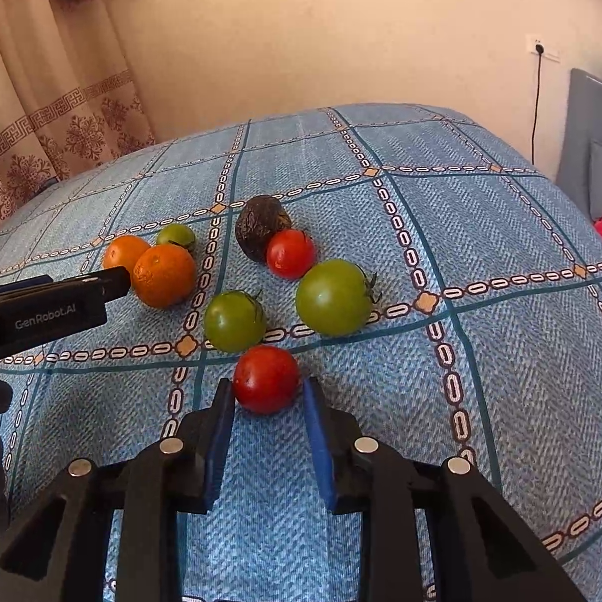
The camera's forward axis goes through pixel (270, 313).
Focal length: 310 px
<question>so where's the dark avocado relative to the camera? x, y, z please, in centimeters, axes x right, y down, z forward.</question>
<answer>[-0.2, -5.2, 16.9]</answer>
